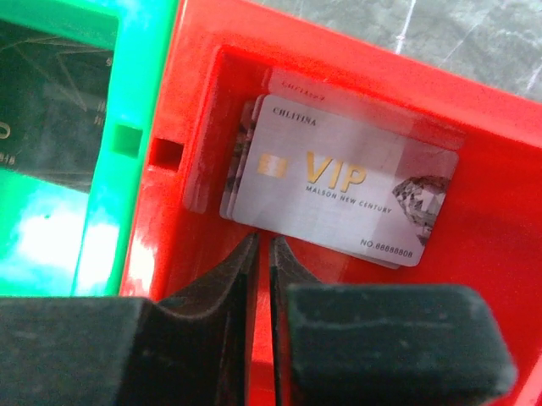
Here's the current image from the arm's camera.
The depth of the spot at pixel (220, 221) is 152 millimeters.
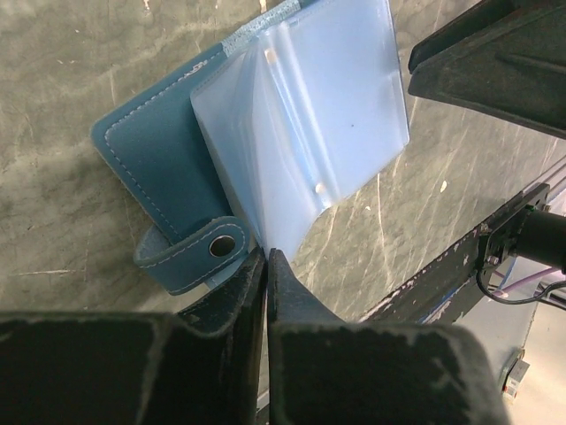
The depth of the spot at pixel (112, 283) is 133 millimeters.
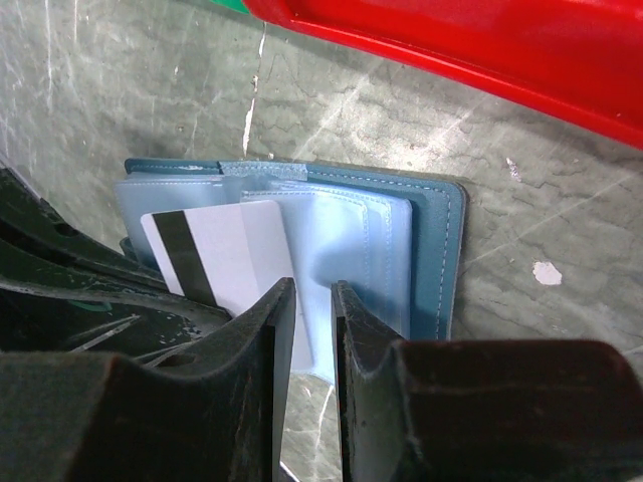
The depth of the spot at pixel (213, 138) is 175 millimeters.
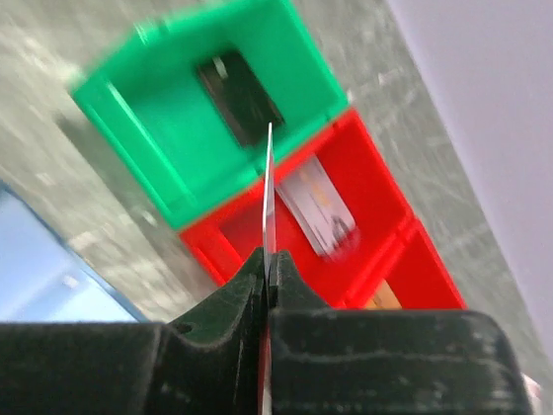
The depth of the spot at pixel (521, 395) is 30 millimeters.
